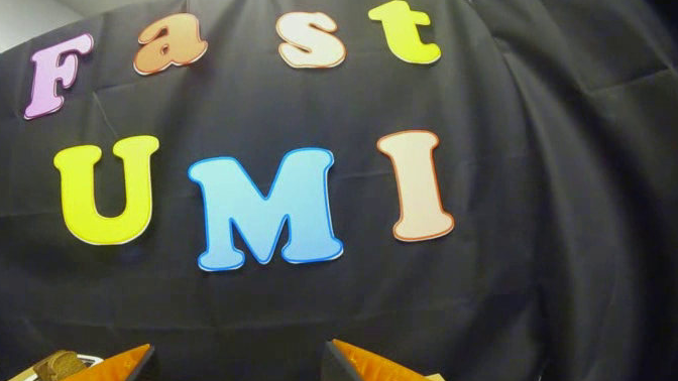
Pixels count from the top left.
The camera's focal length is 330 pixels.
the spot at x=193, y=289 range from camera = 666 millimetres
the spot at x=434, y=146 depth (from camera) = 815 millimetres
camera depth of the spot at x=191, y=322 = 651 millimetres
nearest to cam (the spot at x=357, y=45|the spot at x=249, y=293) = the spot at x=249, y=293
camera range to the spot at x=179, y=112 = 722 millimetres
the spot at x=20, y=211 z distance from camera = 582 millimetres
